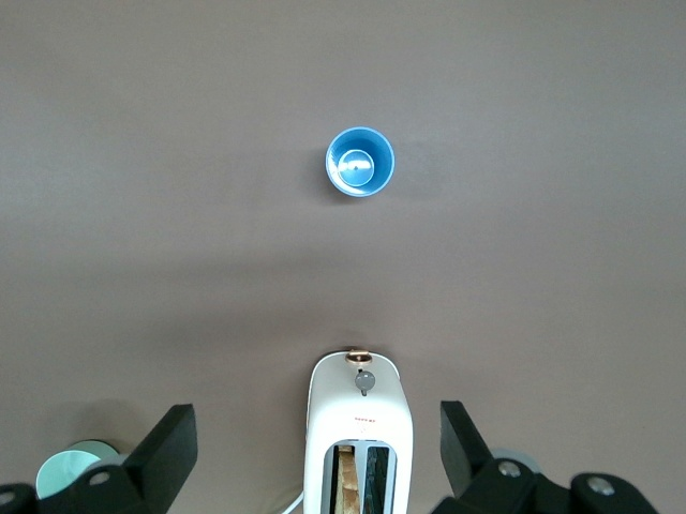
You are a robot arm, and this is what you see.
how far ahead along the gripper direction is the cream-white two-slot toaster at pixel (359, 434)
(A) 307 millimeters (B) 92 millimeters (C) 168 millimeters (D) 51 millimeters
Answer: A
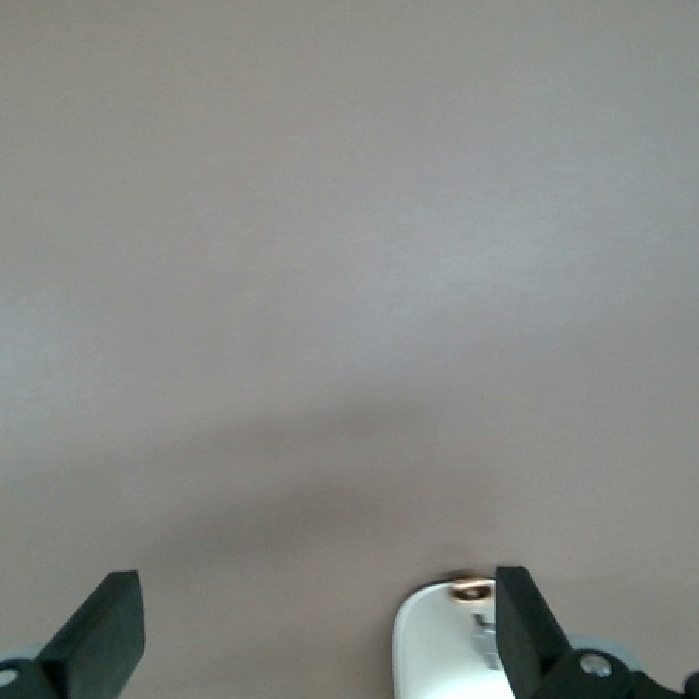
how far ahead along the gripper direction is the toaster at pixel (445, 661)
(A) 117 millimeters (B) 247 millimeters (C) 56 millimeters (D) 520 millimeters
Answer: B
